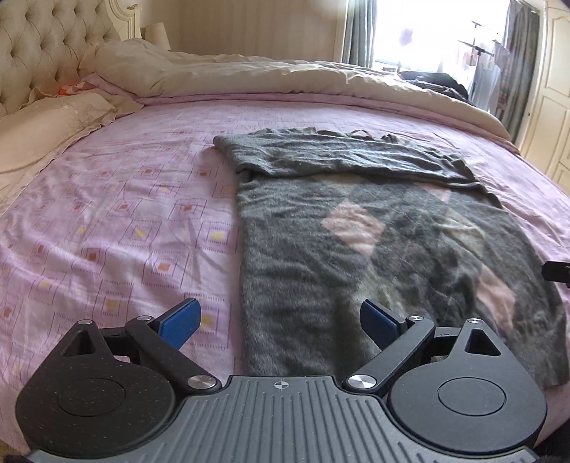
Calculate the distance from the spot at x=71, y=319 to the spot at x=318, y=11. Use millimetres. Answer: 2334 millimetres
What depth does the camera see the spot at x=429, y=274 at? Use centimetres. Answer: 21.1 centimetres
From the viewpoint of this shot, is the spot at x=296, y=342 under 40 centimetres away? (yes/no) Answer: yes
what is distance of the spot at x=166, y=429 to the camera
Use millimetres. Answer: 41 millimetres
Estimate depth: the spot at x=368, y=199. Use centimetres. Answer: 28.8 centimetres
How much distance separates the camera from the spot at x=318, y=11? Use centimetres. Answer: 158.3 centimetres
